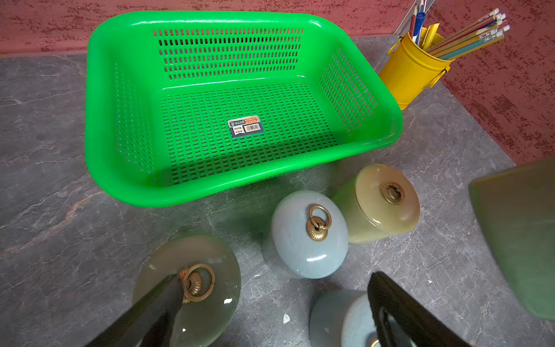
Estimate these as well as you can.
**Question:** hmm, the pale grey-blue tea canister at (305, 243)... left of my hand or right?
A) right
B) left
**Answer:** A)

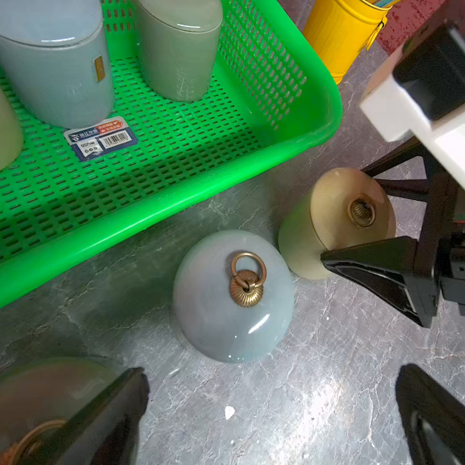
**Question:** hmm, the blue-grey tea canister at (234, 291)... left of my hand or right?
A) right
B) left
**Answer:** B)

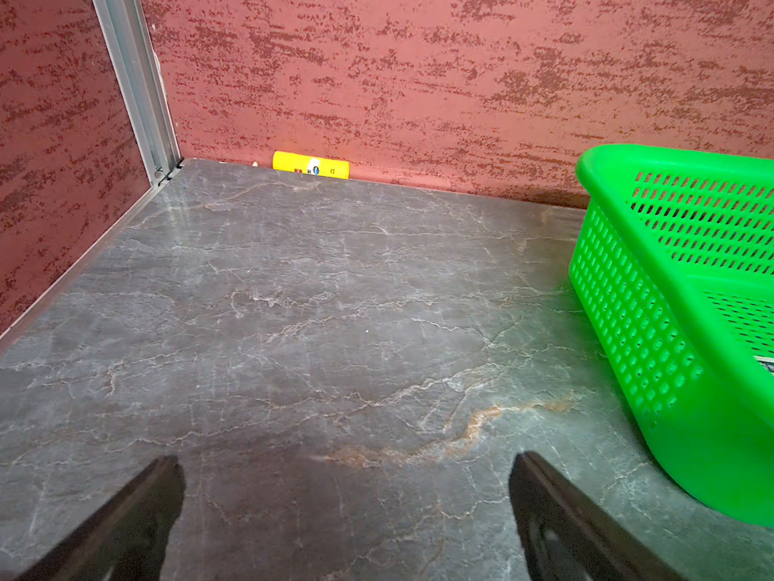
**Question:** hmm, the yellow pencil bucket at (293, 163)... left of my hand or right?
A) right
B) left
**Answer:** B)

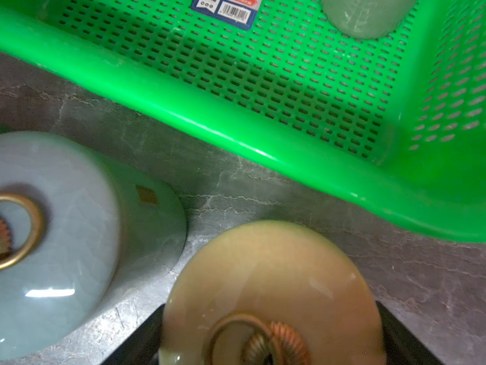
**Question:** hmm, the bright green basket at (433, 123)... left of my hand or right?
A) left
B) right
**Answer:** B)

